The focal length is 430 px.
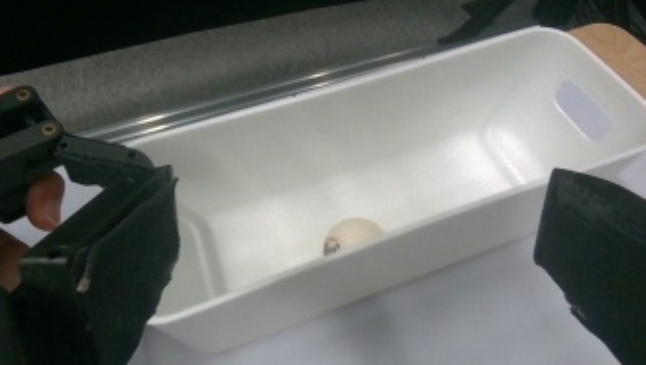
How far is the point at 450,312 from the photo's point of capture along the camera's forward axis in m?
0.265

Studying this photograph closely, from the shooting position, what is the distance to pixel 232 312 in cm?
19.1

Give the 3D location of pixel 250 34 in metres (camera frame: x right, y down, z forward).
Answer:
(-0.240, -0.490, 1.384)

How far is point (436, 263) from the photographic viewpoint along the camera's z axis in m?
0.259

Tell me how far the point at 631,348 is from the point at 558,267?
0.019 meters

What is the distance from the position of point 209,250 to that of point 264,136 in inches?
3.67

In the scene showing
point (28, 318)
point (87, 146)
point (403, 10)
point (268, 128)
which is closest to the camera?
point (28, 318)

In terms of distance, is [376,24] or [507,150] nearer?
[507,150]

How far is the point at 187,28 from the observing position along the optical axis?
1210 mm

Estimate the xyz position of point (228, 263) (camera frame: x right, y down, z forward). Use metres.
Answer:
(-0.063, 0.054, 0.286)

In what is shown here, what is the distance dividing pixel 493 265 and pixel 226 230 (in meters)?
0.179

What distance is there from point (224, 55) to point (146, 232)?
53.63 inches

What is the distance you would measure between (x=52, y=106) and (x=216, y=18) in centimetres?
56.9

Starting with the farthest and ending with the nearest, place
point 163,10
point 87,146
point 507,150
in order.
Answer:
point 163,10, point 507,150, point 87,146

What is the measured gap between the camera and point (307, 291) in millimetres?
206

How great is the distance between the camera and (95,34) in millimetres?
1141

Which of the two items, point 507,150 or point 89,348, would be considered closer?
point 89,348

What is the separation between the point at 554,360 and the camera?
0.823ft

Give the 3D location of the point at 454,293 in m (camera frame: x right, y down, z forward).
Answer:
(0.082, 0.069, 0.271)

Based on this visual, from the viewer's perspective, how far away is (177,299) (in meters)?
0.241

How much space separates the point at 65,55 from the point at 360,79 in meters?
1.231

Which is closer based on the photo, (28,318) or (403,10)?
(28,318)

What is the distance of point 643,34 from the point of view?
3.988 ft
